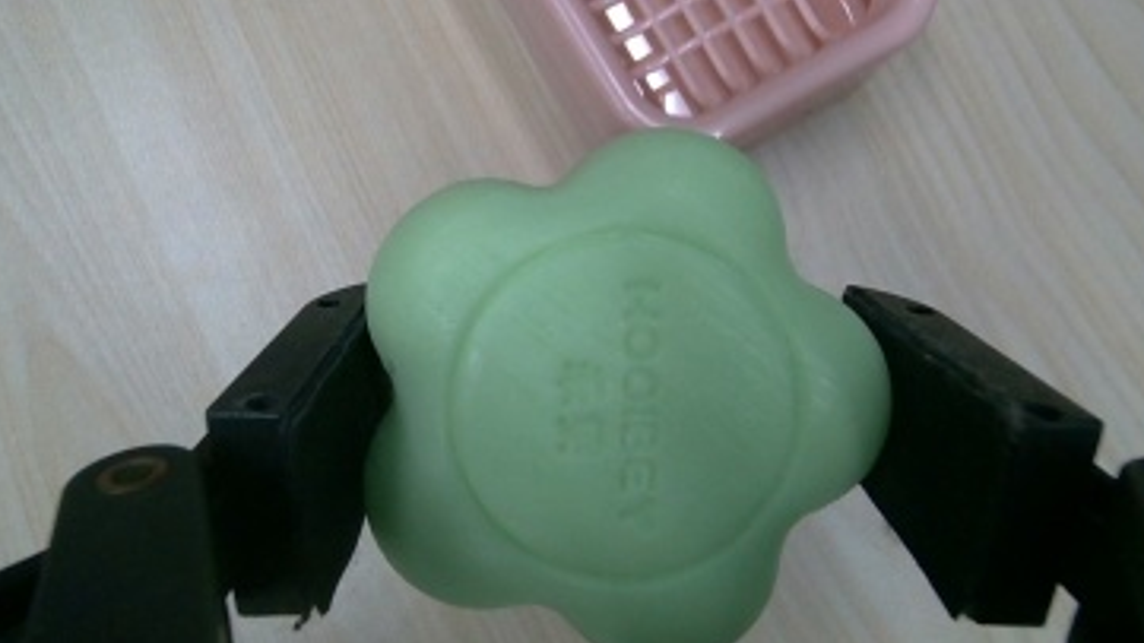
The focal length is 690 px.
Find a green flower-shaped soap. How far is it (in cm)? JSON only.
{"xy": [641, 410], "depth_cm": 6.7}
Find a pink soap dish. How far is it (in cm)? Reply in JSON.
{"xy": [711, 7], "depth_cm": 16.8}
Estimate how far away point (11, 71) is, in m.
0.176
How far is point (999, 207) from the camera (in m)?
0.184
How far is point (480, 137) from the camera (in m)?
0.179
